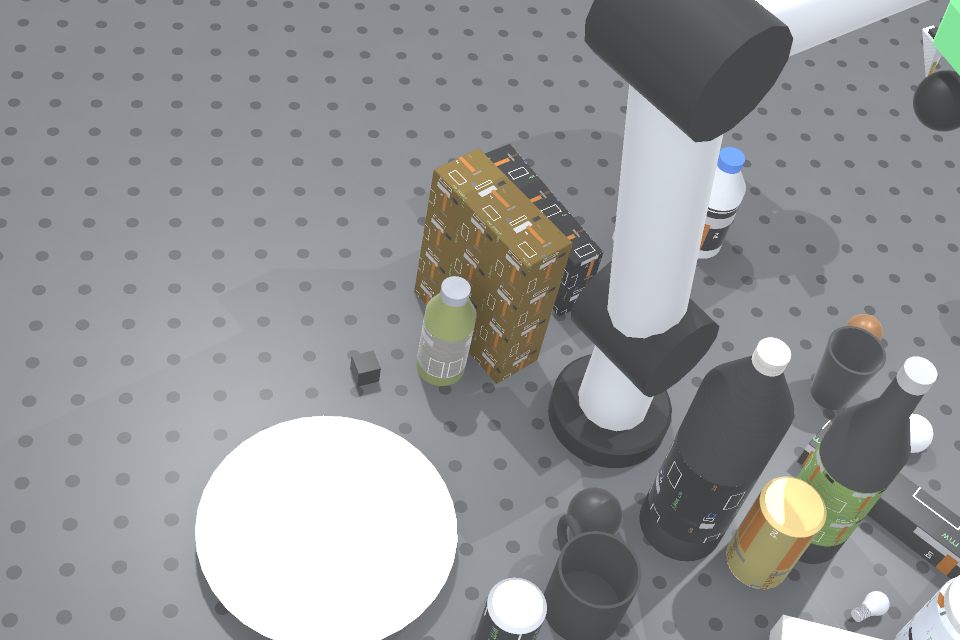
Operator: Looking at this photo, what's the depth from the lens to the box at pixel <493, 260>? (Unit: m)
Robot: 1.33
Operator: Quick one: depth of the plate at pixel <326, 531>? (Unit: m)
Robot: 1.31
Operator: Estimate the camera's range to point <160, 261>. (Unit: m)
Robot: 1.49
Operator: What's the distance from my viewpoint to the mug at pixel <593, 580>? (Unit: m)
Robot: 1.32
